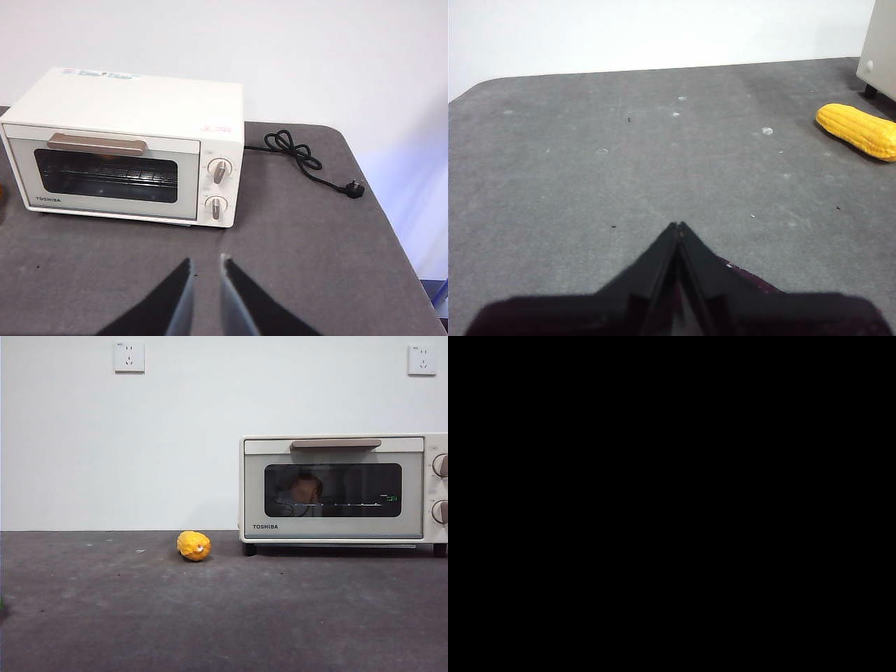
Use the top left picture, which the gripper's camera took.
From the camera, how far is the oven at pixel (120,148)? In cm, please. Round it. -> 53 centimeters
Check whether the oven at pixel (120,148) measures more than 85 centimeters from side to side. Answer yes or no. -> no
